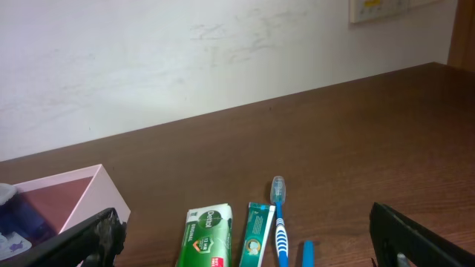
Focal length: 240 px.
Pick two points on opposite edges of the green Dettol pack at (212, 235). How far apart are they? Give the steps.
Actual span ≈ 5.2 cm
Edge pixels: (184, 234), (230, 236)
Span in pixels = sqrt((230 - 184)^2 + (236 - 234)^2) = 46 px
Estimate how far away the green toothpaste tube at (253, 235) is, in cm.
26.2
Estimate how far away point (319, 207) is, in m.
0.299
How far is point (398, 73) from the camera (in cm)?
60.0
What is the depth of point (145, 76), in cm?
57.4
